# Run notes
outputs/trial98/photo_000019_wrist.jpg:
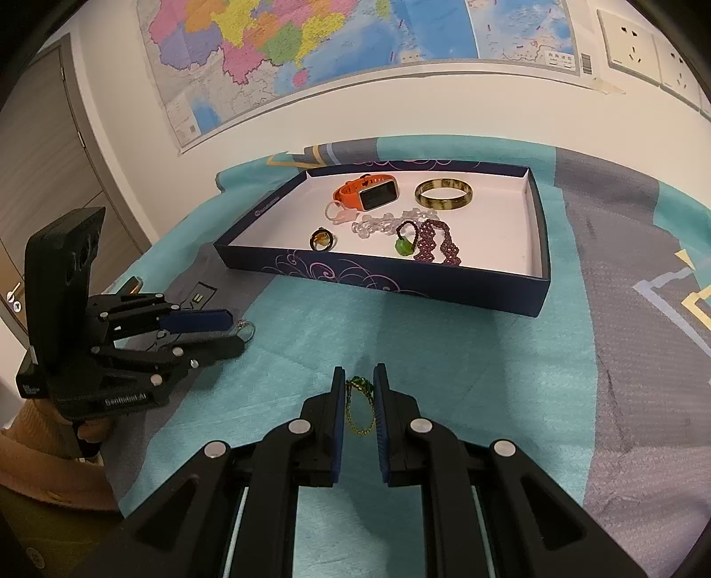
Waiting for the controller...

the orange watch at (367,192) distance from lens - 262 mm
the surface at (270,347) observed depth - 182 mm
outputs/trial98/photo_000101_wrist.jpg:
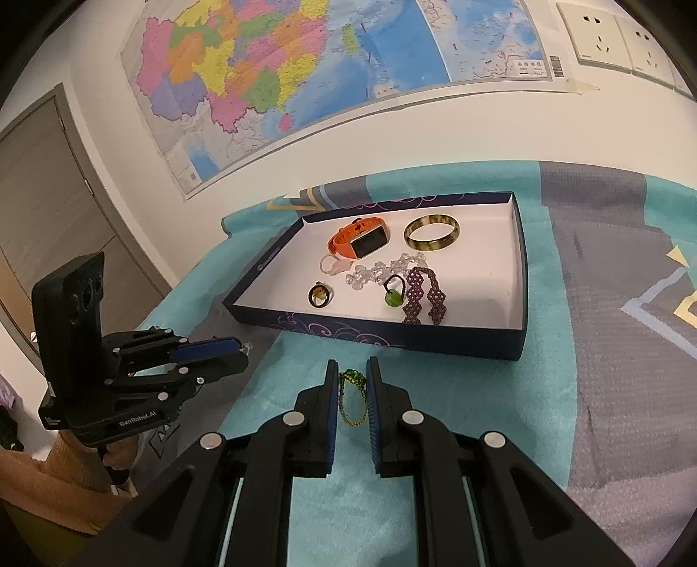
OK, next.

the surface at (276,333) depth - 262 mm
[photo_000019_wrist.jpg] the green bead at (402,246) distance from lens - 206 mm
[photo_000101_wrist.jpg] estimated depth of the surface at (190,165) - 556 mm
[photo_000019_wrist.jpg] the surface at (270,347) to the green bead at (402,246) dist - 124 mm
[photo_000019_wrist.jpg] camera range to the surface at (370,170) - 315 mm
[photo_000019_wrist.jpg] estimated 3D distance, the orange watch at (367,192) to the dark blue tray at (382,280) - 127 mm
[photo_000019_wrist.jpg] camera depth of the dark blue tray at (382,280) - 183 mm
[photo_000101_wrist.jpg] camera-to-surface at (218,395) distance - 226 mm
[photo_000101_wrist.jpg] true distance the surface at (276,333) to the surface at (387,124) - 314 mm
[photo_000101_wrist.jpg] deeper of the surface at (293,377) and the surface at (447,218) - the surface at (447,218)
